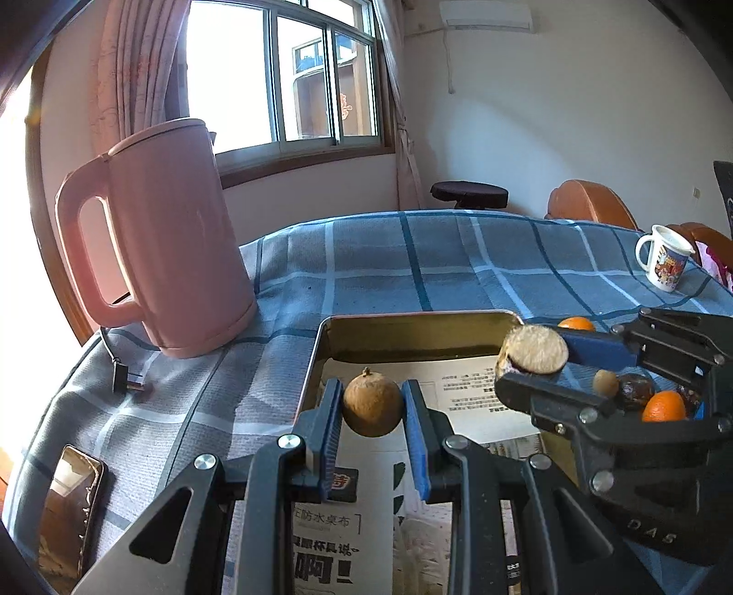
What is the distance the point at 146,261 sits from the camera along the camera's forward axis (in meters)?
0.19

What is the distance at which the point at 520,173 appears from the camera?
1963mm

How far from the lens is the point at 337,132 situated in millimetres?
1532

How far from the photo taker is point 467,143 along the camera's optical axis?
6.711 feet

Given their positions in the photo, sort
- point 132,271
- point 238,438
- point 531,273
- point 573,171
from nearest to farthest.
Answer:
point 238,438
point 132,271
point 531,273
point 573,171

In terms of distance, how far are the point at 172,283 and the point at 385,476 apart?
238 millimetres

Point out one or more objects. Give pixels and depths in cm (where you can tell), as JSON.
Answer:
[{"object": "dark stool", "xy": [469, 192], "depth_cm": 180.9}, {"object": "bright window", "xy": [294, 78]}]

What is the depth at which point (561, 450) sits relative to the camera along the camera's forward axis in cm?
13.7

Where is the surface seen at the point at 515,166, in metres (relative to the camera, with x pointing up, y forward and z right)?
(1.294, 1.952, 1.270)

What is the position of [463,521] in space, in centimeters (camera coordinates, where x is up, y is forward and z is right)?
(-4.7, 4.9, 2.2)

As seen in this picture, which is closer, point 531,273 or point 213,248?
point 213,248

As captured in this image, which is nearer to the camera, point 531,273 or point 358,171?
point 531,273

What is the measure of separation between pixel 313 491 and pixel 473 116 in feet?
8.82

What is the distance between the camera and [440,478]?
0.07 metres

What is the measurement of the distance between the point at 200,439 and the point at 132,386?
4.70 inches

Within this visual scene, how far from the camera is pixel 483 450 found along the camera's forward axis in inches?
2.84

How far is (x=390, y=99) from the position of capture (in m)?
1.82

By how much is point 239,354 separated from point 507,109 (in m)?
2.62
